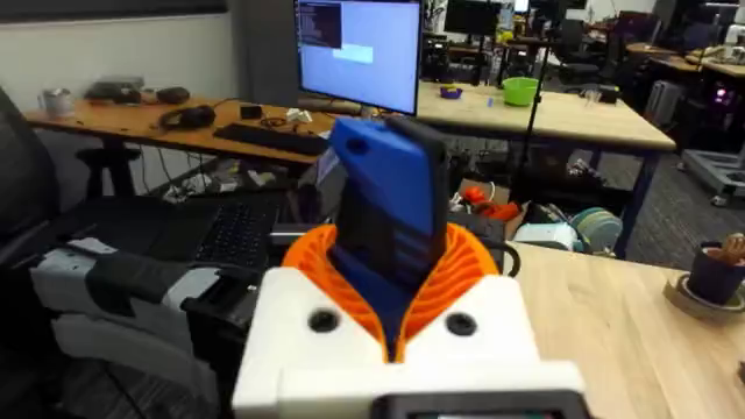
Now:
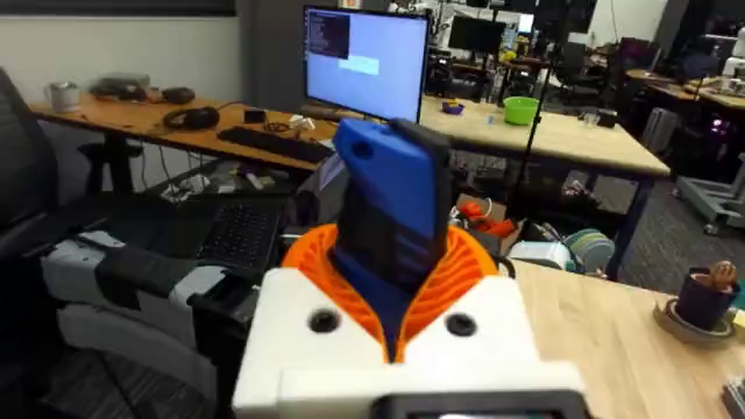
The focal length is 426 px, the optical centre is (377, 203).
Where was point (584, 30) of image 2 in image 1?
[582, 6]
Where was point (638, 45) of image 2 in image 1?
[637, 18]
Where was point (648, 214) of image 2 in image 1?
[655, 189]
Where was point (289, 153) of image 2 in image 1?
[287, 147]
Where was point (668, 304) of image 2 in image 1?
[680, 280]
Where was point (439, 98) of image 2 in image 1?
[436, 83]
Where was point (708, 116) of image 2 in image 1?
[711, 87]
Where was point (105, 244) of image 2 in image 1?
[96, 251]
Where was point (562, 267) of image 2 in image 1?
[569, 248]
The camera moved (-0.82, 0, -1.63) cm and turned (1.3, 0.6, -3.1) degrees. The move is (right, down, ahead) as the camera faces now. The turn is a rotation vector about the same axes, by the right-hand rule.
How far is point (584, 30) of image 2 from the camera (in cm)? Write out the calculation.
In image 1: (582, 6)
Lens distortion: small
Without the rotation = (582, 6) rotated by (-1.3, -0.6, 3.1) degrees = (584, 30)
Shift in x = 584 - 584 = 0 px, too small to triangulate
Depth: about 521.3 cm
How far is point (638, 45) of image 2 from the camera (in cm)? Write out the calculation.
In image 1: (637, 18)
Lens distortion: small
Without the rotation = (637, 18) rotated by (-1.3, -0.6, 3.1) degrees = (638, 44)
Shift in y = 44 - 45 = -1 px, too small to triangulate
Depth: about 520.2 cm
